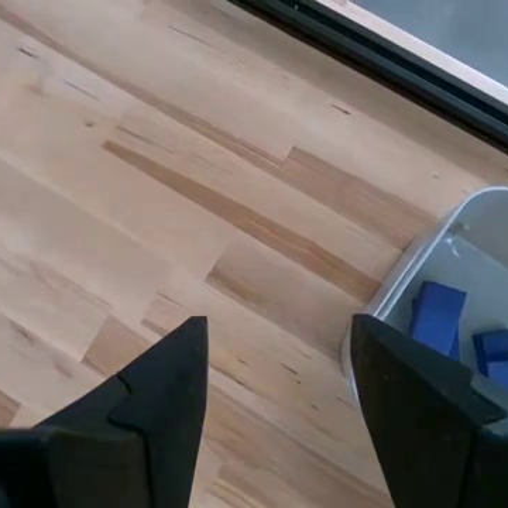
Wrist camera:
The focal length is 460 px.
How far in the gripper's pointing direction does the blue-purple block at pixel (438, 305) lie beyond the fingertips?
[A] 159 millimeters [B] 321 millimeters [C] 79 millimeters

[A] 159 millimeters

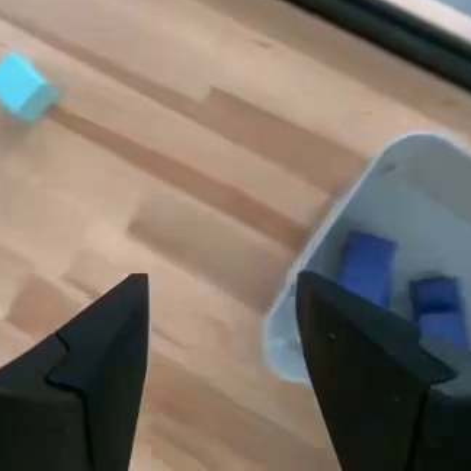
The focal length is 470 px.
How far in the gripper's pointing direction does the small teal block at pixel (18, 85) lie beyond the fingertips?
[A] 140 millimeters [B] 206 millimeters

[B] 206 millimeters

